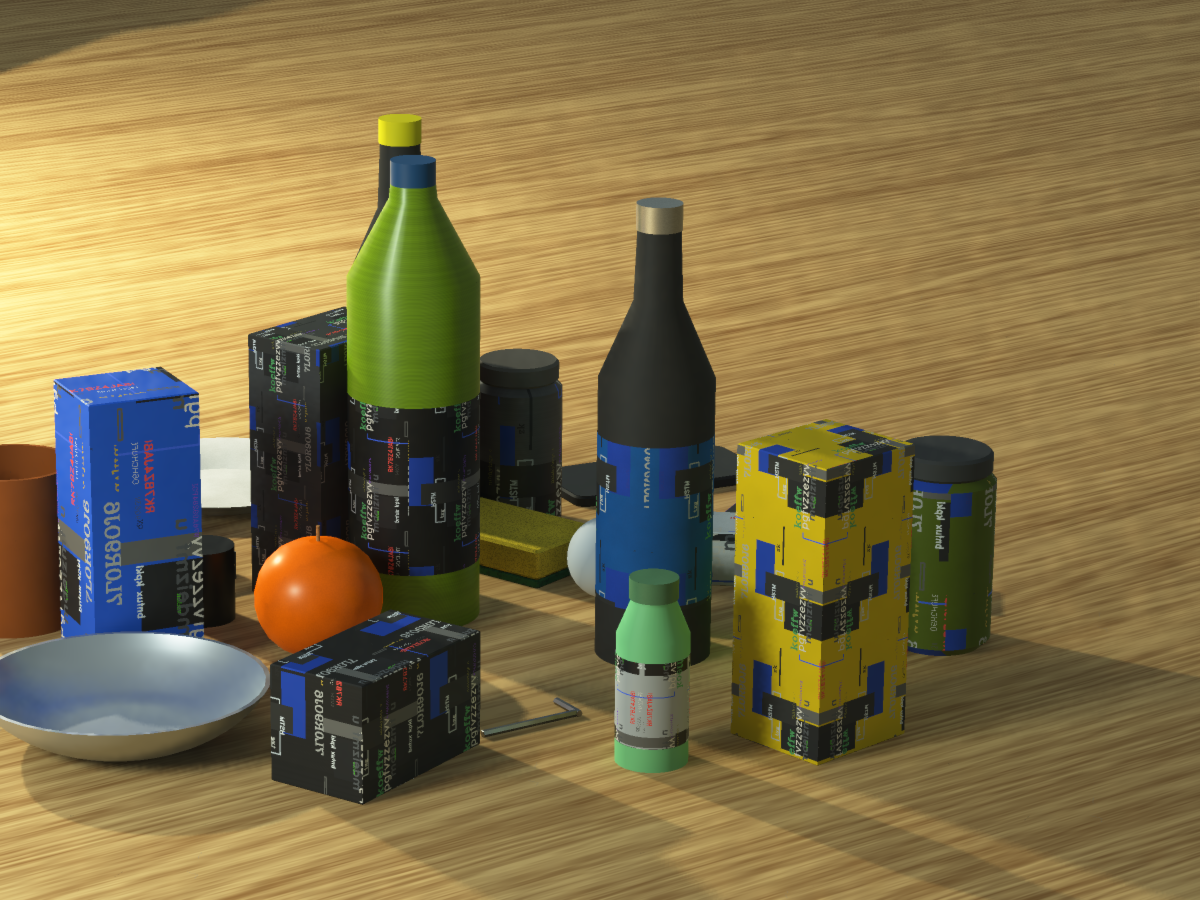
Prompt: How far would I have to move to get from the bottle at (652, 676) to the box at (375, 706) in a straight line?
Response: ~0.17 meters.

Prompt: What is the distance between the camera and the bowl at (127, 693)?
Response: ~2.36 meters.

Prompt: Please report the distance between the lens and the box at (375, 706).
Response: ~2.20 meters.

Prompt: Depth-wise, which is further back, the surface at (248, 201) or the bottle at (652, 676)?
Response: The surface at (248, 201).

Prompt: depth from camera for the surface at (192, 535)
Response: ~2.39 meters.

